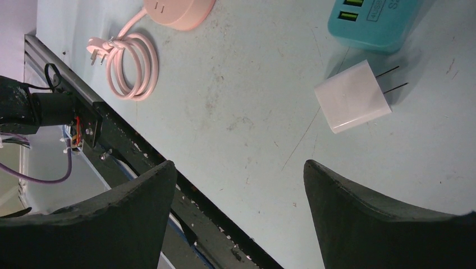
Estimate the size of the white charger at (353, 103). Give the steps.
Actual size: about 4.0 cm
Endpoints: (339, 72), (362, 123)
Size in pixels = sqrt((362 - 339)^2 + (123 - 72)^2) = 56 px
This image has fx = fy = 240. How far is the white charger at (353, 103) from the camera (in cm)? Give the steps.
Distance from the camera = focal length * actual size / size in pixels = 240 * 4.0 / 56 = 17.1 cm
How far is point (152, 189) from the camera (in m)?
0.111
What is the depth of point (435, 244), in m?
0.050
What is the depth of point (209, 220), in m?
0.309
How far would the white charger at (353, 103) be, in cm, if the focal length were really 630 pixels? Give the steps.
Distance from the camera = focal length * actual size / size in pixels = 630 * 4.0 / 56 = 45.0 cm
